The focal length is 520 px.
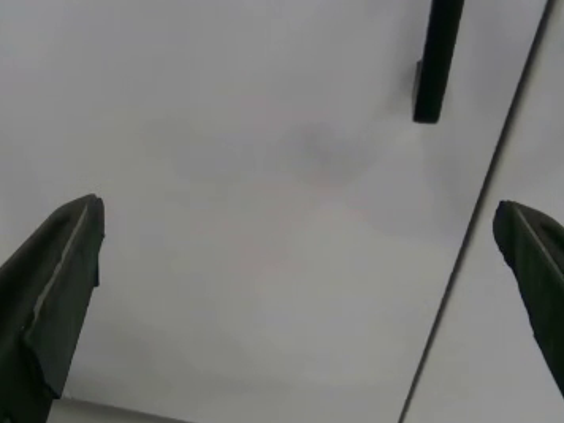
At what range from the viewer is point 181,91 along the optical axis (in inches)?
10.16

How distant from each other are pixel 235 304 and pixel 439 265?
15.8cm

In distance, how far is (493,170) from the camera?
26.3 cm

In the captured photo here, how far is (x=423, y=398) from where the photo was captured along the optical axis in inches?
17.34

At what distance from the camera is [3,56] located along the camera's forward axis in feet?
0.853

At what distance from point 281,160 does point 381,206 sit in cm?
6.2

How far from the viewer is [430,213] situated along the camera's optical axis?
0.950 feet

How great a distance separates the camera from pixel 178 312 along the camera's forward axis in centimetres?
41.9

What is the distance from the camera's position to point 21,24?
244mm

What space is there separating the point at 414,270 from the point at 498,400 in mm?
171

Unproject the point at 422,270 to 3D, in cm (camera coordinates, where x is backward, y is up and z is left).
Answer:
(-32.7, -3.7, -8.8)

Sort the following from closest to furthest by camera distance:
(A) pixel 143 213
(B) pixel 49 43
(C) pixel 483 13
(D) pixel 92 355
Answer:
(C) pixel 483 13 → (B) pixel 49 43 → (A) pixel 143 213 → (D) pixel 92 355

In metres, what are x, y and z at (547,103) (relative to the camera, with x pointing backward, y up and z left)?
(-0.232, 0.047, -0.117)

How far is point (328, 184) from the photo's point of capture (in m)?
0.288

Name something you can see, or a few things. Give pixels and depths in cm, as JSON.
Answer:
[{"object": "cabinet doors", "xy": [233, 149], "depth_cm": 28.1}]

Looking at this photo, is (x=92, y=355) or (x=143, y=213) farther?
(x=92, y=355)

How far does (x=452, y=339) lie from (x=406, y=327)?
3.4cm

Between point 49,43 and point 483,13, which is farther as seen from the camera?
point 49,43
